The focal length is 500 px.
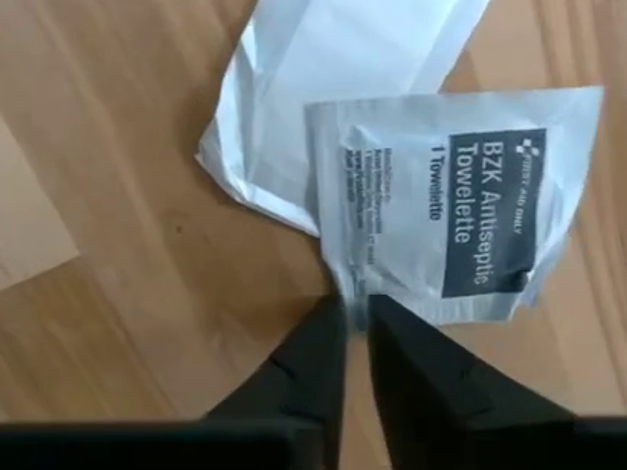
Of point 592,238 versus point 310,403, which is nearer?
point 310,403

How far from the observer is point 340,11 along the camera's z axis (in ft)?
0.31

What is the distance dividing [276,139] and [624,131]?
0.08m

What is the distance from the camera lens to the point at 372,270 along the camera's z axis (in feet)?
0.34

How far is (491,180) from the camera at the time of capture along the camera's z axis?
0.331 feet

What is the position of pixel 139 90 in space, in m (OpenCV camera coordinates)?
(-0.033, -0.027, 0.093)

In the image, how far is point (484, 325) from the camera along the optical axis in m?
0.12

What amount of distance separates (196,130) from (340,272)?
0.135 feet

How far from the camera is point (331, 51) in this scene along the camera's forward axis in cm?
9.5

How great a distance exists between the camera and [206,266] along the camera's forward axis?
0.10 metres

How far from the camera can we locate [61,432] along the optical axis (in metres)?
0.04

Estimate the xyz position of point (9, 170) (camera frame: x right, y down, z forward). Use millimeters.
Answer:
(-58, -12, 93)

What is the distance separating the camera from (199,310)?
107 millimetres

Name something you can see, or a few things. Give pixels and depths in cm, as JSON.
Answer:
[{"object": "narrow white strip wrapper", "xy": [353, 29], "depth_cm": 9.5}, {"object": "square white antiseptic towelette packet", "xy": [472, 196], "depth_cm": 10.1}]

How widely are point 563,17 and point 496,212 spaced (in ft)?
0.14

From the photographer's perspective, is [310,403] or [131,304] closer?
[310,403]

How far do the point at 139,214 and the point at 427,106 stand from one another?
0.201 feet
